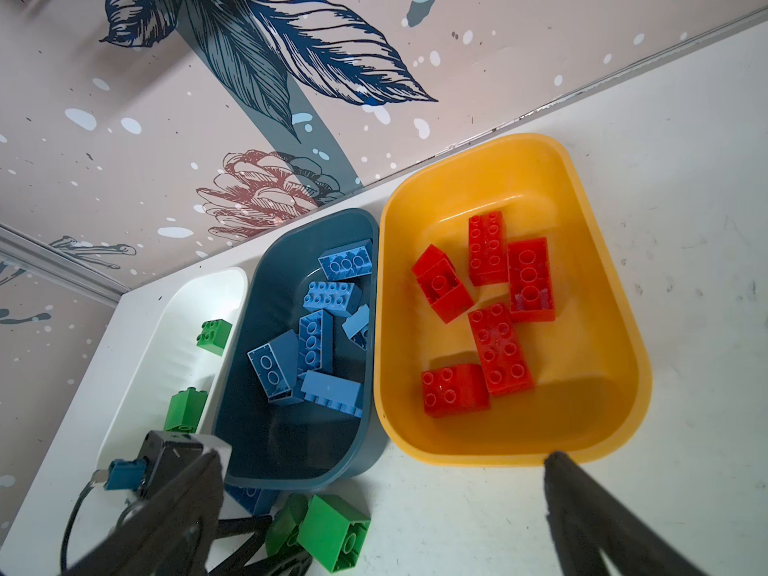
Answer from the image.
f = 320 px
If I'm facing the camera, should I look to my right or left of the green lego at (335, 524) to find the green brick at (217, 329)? right
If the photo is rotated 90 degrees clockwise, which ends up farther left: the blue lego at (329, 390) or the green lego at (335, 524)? the green lego
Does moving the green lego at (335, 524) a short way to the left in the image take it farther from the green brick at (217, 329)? no
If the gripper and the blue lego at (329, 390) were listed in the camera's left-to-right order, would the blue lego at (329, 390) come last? no
